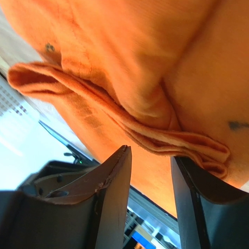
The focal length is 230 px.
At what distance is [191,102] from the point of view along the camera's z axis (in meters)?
0.103

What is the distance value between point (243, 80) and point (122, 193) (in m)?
0.071

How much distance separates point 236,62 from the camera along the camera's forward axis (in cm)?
7.3

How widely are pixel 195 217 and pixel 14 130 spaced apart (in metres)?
0.581

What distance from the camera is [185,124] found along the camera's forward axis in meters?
0.119

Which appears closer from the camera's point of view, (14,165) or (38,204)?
(38,204)

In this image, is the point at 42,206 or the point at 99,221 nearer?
the point at 42,206

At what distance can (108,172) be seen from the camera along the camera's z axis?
9.7cm

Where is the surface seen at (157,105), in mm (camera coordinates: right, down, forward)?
(17, -10, 112)

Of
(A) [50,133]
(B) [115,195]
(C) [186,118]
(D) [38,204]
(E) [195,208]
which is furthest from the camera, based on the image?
(A) [50,133]

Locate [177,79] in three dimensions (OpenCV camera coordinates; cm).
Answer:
(2.4, -2.0, 10.0)

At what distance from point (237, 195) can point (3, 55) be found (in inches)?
14.77

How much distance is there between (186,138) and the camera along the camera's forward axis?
0.377 feet

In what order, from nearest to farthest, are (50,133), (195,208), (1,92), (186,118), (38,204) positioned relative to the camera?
(38,204) → (195,208) → (186,118) → (1,92) → (50,133)

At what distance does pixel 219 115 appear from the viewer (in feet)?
0.314

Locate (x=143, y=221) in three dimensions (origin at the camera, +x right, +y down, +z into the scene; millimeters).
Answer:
(84, 428, 989)

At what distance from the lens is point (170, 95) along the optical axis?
0.364ft

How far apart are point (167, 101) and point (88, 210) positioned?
75mm

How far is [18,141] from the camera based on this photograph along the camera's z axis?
1.891 feet

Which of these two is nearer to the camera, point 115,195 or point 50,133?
point 115,195

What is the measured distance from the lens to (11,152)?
0.841m

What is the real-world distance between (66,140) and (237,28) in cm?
65.2

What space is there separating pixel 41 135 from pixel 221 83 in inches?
34.61
